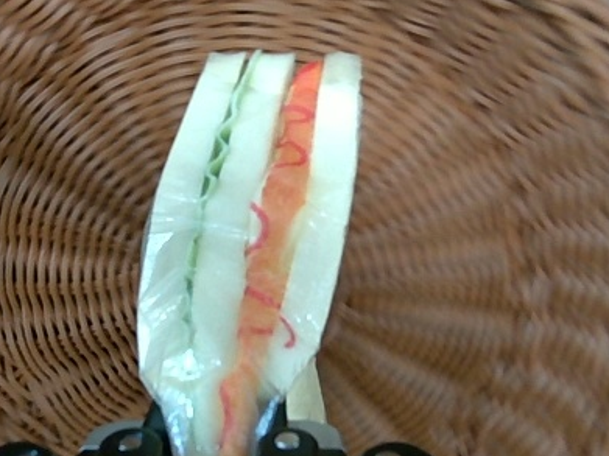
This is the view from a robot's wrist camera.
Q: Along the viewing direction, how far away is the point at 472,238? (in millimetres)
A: 240
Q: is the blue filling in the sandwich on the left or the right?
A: There's no blue filling; the fillings are green on the left and orange-red on the right.
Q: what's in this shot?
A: A wrapped sandwich, apparently held at the gripper, in front of a brown woven wicker surface.
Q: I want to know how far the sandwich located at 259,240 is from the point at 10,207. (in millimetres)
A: 139
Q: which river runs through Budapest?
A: The Danube
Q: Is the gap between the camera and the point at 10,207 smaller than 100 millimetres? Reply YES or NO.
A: NO
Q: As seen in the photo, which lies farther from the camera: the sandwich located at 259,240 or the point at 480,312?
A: point at 480,312
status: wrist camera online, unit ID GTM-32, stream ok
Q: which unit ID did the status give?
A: The unit ID is GTM-32.
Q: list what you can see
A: A sandwich in clear wrap, a brown wicker surface, and dark gripper parts at the bottom edge.
